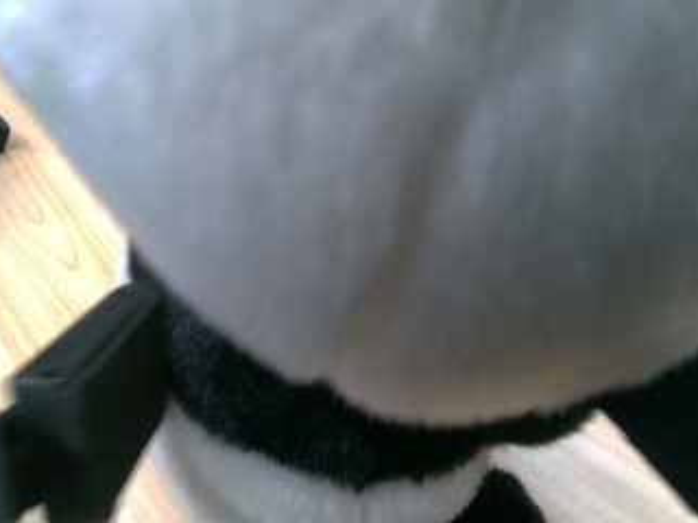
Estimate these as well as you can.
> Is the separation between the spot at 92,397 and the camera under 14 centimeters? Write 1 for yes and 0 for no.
1
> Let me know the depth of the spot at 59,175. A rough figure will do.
Around 28 centimeters.
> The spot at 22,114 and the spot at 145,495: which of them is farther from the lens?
The spot at 22,114.
